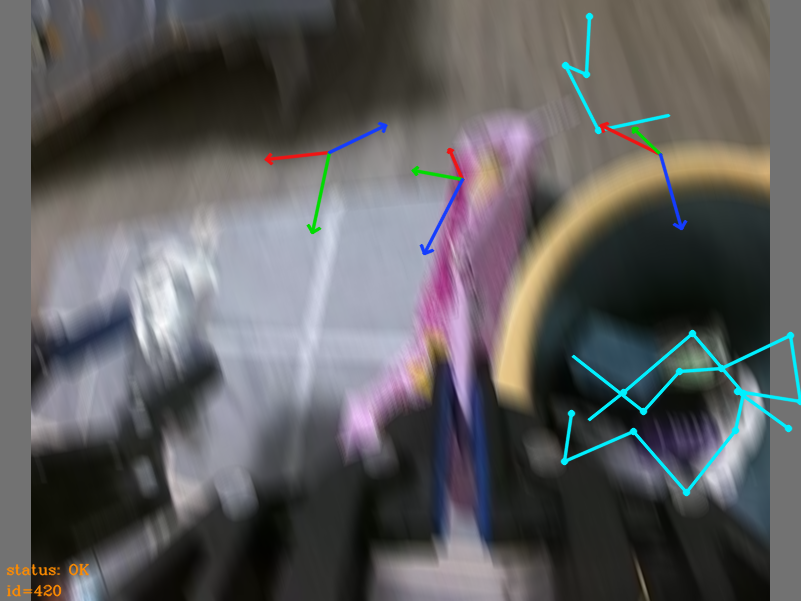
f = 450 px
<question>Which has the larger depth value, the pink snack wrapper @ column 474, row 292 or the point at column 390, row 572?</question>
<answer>Probably the point at column 390, row 572.</answer>
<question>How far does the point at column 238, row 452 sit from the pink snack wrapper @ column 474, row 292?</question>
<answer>About 233 mm apart.</answer>
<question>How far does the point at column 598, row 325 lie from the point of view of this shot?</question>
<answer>It's roughly 352 mm from the lens.</answer>
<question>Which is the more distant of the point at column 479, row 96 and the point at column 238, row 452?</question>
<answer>The point at column 479, row 96 is further away.</answer>
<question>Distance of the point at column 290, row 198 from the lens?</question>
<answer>Close to 647 mm.</answer>
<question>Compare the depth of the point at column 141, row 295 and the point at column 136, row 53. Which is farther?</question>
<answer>The more distant is the point at column 136, row 53.</answer>
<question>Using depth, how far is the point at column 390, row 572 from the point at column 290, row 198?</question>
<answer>They're about 544 mm apart.</answer>
